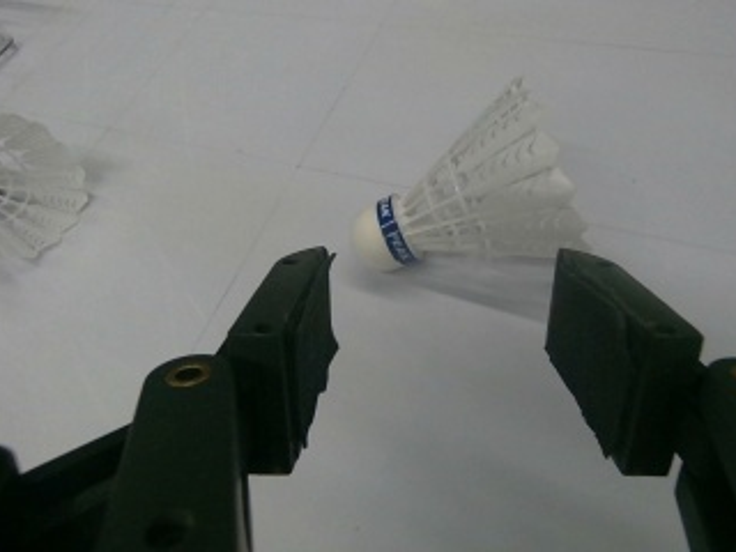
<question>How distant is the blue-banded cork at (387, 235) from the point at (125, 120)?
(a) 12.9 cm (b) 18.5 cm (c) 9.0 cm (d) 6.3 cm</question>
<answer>b</answer>
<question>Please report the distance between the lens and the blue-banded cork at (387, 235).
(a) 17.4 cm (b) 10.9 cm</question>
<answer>a</answer>
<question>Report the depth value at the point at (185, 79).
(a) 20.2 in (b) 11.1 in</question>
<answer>b</answer>
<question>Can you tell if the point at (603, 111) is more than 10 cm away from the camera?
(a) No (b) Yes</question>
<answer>b</answer>
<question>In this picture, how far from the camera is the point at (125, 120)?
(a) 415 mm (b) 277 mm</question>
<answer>b</answer>
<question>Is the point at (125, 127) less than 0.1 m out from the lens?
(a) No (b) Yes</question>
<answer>a</answer>
